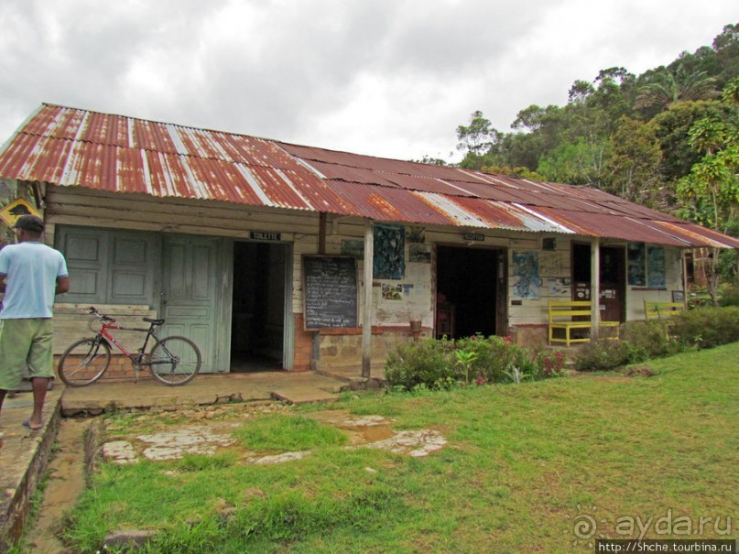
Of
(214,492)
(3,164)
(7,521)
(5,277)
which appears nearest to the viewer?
(7,521)

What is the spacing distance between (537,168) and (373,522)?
39650 mm

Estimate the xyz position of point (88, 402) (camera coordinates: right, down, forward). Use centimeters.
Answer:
(-319, 142, 586)

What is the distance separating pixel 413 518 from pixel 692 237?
37.0ft

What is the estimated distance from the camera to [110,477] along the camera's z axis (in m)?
3.57

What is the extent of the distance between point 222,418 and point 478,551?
375cm

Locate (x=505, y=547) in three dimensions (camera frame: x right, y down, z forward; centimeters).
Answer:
(75, 148, 284)

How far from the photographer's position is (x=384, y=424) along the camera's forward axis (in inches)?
204

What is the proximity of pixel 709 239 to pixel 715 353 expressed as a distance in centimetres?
472

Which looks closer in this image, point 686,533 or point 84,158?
point 686,533

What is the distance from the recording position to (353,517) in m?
3.13

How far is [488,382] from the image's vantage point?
734 cm

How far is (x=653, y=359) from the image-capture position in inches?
342

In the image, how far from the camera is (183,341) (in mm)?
7523

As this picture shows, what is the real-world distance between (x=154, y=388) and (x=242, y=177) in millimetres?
3141

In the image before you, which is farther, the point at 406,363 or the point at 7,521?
the point at 406,363

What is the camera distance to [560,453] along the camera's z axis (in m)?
4.21

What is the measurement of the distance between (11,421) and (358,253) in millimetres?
5817

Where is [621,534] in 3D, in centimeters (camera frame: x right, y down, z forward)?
(145, 148, 298)

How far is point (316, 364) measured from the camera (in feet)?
28.1

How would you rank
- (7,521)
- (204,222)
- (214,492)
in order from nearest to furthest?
(7,521)
(214,492)
(204,222)

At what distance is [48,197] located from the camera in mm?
6953

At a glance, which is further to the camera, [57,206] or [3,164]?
[57,206]
